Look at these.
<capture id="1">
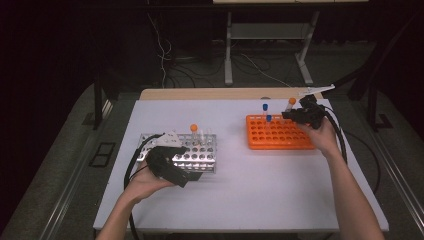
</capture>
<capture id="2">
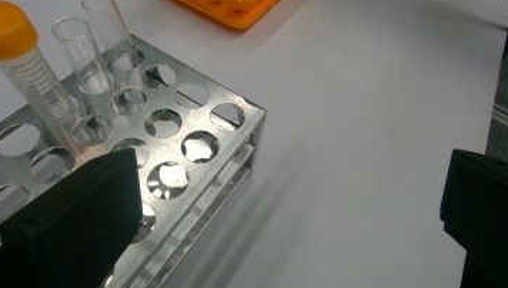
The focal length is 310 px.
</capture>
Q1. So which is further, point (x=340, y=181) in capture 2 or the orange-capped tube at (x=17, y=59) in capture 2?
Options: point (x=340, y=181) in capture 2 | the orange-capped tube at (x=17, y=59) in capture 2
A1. point (x=340, y=181) in capture 2

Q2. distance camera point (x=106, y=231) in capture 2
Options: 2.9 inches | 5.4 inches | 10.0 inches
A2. 2.9 inches

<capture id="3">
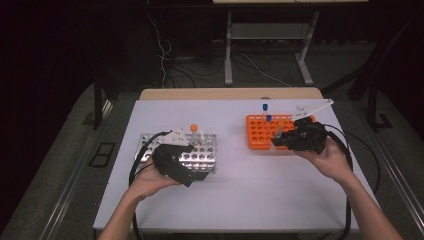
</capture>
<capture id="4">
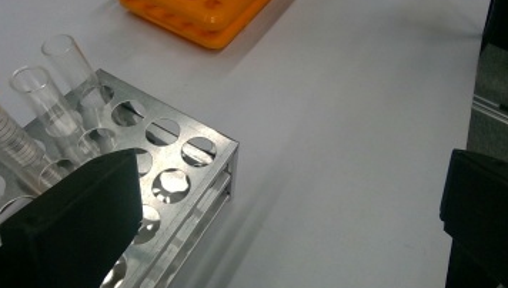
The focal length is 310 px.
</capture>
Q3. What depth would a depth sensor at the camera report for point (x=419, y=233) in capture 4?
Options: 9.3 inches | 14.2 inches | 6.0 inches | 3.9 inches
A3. 9.3 inches

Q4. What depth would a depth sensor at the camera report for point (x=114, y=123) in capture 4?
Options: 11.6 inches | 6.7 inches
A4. 6.7 inches

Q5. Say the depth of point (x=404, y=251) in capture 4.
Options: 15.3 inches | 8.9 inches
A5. 8.9 inches

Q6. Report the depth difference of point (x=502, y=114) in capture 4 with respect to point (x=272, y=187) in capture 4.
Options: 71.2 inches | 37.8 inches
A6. 37.8 inches

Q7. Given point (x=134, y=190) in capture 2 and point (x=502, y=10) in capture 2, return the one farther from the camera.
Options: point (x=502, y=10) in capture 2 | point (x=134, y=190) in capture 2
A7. point (x=502, y=10) in capture 2

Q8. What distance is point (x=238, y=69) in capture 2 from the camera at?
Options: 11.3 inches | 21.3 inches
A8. 11.3 inches

